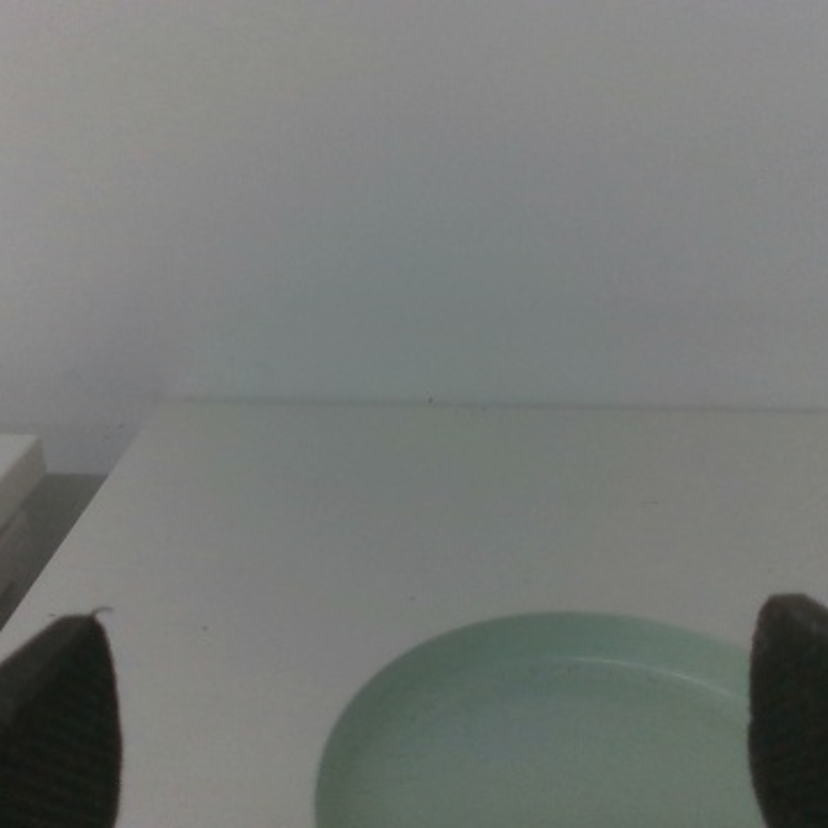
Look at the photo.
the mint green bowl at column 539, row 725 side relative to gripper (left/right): right
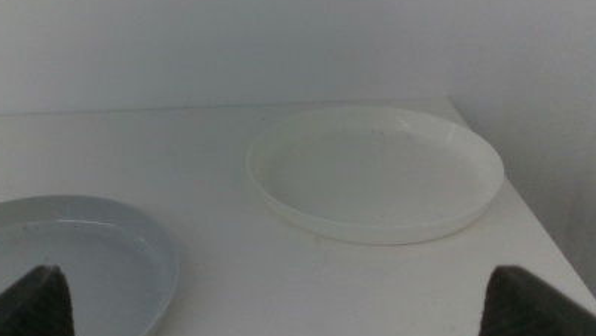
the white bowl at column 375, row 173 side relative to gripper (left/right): right
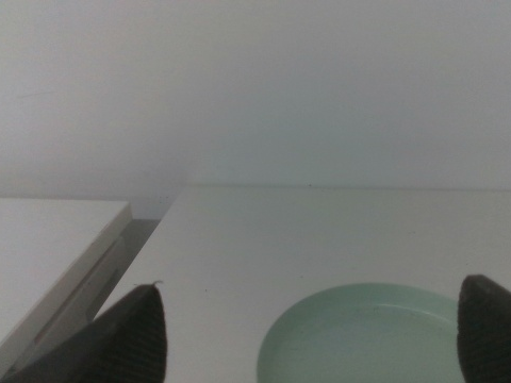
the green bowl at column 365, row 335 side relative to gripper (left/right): right
